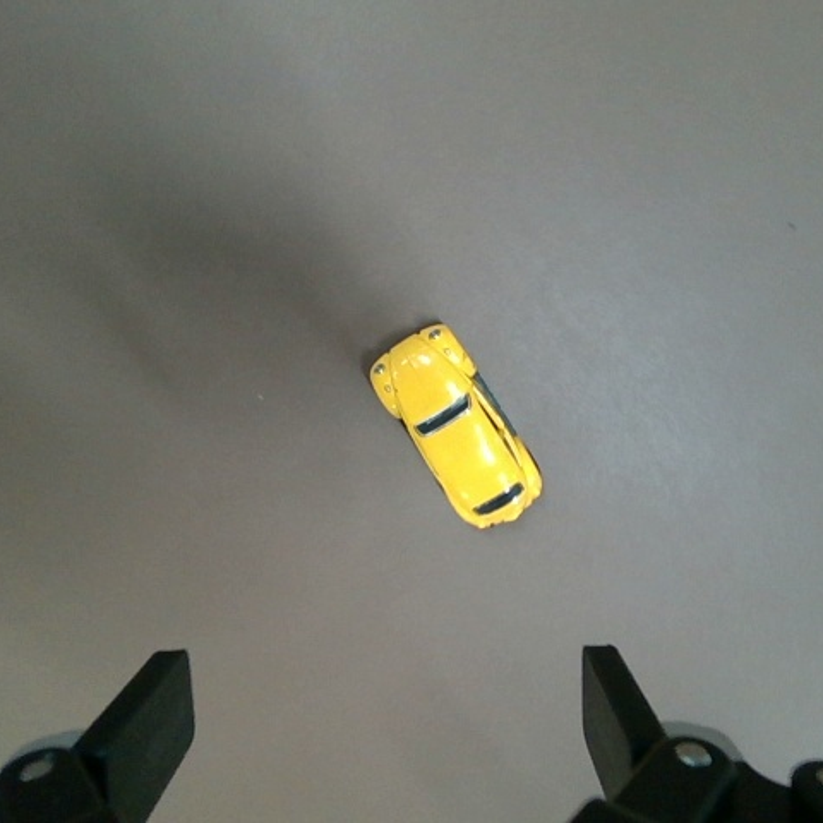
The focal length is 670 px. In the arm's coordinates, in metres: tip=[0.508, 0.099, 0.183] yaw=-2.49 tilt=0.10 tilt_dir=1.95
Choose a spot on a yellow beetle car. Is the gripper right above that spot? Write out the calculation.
Yellow beetle car: pixel (426, 381)
Going straight down, the gripper lands at: (417, 457)
Error right in the image ≈ 0.007 m
Error up in the image ≈ 0.045 m
Image right, in the arm's axes = (cos(yaw), sin(yaw)) = (cos(-2.49), sin(-2.49)) = (-0.795, -0.606)
Image up, in the arm's axes = (-sin(yaw), cos(yaw)) = (0.606, -0.795)
Move = error right × image right + error up × image up = 0.007 × (-0.795, -0.606) + 0.045 × (0.606, -0.795) = (0.022, -0.040) m
Goal = tip + move = (0.508, 0.099) + (0.022, -0.040) = (0.530, 0.059) m
Distance to move = √(0.022² + (-0.040)²) = 0.046 m
Lined up (within 0.02 m)? 0.046 ≥ 0.02, so no
